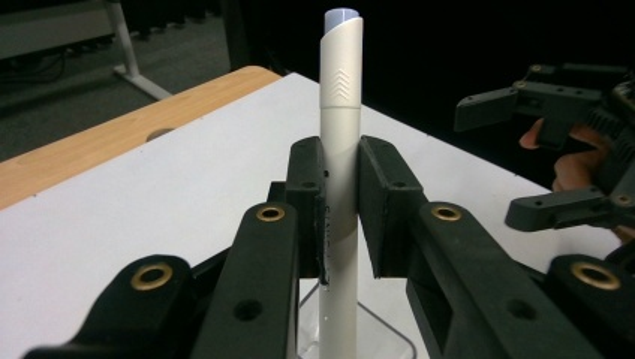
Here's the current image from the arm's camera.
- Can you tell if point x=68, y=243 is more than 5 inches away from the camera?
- Yep
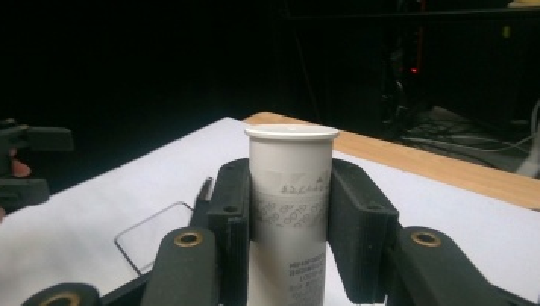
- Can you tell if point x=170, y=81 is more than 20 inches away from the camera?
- Yep
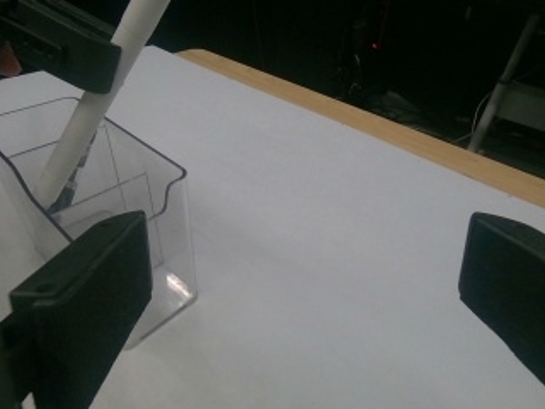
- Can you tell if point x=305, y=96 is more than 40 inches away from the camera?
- Nope
